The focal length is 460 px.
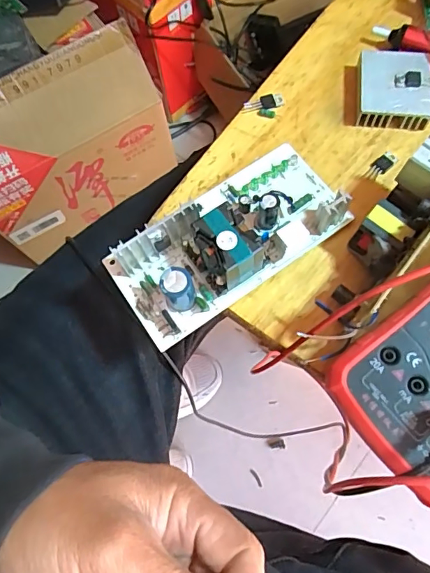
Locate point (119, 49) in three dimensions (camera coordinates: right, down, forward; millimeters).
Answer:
(-127, -316, 605)

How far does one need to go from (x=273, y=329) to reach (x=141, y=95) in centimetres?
49.0

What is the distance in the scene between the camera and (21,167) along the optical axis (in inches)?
24.78

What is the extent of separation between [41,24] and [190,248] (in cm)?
60.0

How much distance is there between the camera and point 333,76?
33.5cm

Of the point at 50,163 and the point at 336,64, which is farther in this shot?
the point at 50,163

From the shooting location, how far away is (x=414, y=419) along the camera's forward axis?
223 mm

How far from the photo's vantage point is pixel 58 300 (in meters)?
0.37

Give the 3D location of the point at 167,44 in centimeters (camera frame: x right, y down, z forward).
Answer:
(-8.4, -42.5, 79.5)

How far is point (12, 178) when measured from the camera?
0.63 meters

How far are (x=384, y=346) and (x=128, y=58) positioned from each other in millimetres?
550

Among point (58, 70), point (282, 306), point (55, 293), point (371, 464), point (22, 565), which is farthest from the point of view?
point (371, 464)

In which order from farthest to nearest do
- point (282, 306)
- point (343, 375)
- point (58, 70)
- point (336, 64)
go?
point (58, 70) > point (336, 64) > point (282, 306) > point (343, 375)

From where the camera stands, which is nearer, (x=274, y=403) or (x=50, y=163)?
(x=50, y=163)

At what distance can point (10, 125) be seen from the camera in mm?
604

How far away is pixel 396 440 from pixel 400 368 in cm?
3.4

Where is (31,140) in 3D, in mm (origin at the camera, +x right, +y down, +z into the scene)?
(-249, -198, 620)

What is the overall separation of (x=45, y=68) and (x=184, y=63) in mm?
357

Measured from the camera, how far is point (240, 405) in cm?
80.3

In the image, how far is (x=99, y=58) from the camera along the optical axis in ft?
1.98

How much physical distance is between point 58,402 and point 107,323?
0.07 m

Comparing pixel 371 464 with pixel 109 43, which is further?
pixel 371 464

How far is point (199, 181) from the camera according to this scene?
31.3 cm
